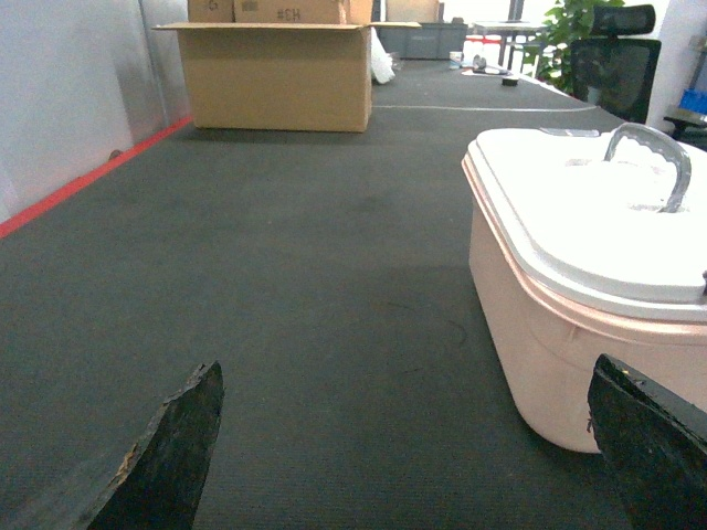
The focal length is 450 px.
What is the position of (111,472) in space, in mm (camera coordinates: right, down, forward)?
(-38, 30, 66)

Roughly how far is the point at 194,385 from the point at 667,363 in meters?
0.261

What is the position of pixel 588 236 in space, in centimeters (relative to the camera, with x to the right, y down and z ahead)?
(13.8, -2.4, 27.4)

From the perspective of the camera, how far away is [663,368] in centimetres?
25.1

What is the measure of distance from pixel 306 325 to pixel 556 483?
0.859 feet

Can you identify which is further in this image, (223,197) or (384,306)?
(223,197)

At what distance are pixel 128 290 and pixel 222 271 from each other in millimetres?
107

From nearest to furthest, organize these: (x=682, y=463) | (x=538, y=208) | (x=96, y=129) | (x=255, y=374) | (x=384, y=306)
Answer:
(x=682, y=463)
(x=538, y=208)
(x=255, y=374)
(x=384, y=306)
(x=96, y=129)

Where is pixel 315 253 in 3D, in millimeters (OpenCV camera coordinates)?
(-64, -30, 593)

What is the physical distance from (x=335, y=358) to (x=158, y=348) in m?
0.172

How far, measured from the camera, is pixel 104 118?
37.55 inches

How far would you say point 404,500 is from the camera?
0.301 metres

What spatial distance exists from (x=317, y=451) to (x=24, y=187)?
733 millimetres

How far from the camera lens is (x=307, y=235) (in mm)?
638

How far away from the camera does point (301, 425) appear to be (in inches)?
13.82

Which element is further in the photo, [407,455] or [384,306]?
[384,306]

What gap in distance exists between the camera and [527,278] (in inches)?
10.64

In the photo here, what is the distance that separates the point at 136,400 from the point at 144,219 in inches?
15.78

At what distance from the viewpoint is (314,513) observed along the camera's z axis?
291mm

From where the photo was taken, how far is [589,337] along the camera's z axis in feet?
0.816

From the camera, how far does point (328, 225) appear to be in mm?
669

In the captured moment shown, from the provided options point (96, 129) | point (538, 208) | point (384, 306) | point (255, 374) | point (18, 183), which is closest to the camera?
point (538, 208)

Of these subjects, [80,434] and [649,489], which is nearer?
[649,489]
